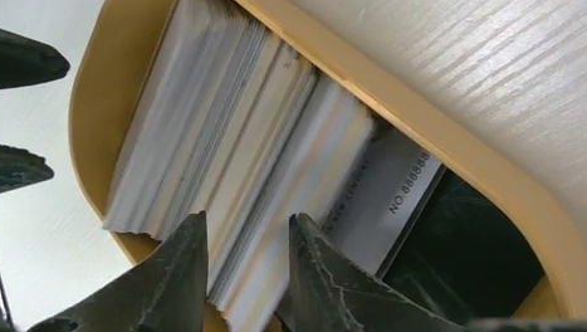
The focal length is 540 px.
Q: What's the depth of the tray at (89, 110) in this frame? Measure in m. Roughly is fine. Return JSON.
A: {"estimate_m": 0.21}
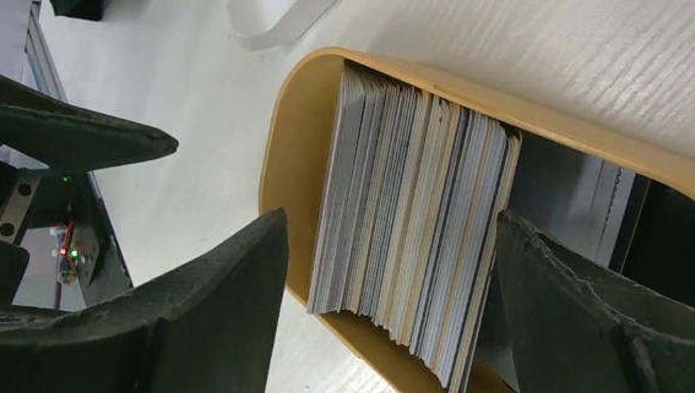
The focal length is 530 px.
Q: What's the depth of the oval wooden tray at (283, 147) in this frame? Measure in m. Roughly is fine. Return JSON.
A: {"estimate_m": 0.21}
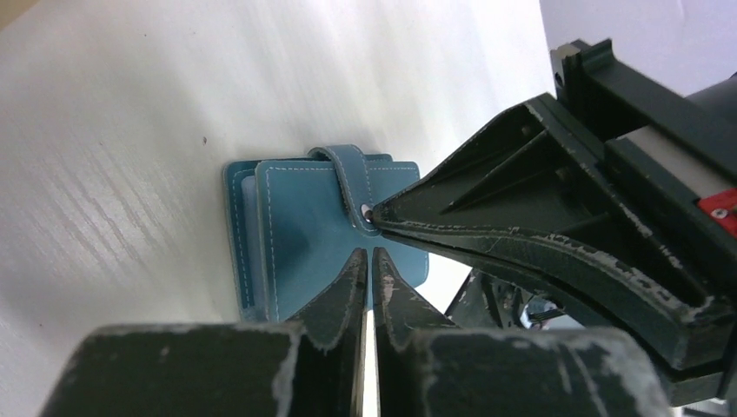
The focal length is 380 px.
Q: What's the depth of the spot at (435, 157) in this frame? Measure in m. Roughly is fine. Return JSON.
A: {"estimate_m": 0.26}
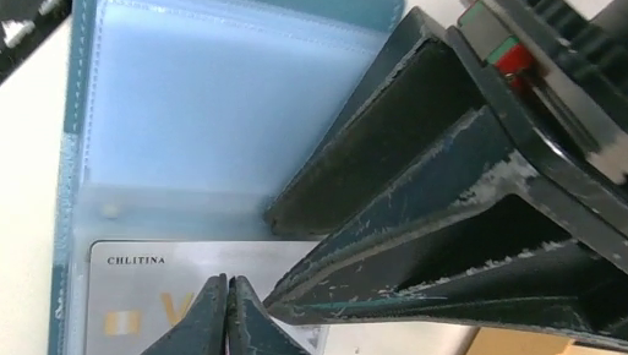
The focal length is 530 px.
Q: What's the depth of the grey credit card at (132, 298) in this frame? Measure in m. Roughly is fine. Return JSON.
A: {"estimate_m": 0.16}
